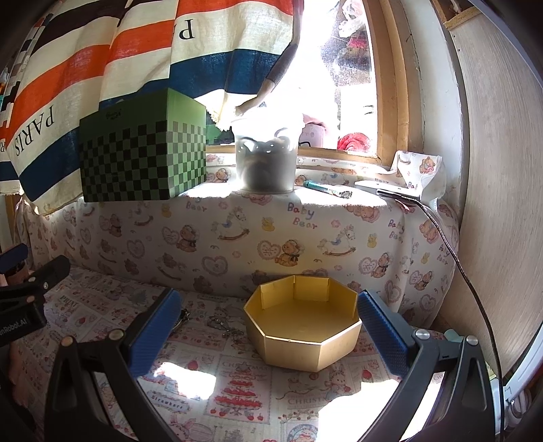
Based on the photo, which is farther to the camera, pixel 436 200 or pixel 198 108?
pixel 198 108

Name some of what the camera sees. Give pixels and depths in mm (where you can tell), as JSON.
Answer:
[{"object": "cable", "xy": [456, 260]}, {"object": "silver chain", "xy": [224, 326]}, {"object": "grey pot", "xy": [266, 160], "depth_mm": 232}, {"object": "empty gold octagonal box", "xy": [302, 326], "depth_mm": 217}]

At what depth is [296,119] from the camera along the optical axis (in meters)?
0.225

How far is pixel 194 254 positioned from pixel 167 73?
0.296 meters

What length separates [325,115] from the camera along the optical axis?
0.400 meters

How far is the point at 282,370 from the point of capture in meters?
0.163

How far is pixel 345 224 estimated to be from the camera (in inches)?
8.97

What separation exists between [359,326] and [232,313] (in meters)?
0.154

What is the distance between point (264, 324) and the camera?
22.3 cm

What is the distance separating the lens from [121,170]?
0.203 m

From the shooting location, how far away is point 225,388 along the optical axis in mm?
142

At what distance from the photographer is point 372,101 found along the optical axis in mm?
341

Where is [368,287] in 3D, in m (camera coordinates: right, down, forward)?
(0.136, 0.081, 0.258)

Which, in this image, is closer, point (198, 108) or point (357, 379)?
point (357, 379)

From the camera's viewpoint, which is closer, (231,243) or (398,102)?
(231,243)

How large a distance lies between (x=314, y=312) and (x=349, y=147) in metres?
0.409

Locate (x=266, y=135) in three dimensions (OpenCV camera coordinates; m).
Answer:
(-0.004, -0.106, 0.219)

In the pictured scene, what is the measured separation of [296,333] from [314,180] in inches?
8.87
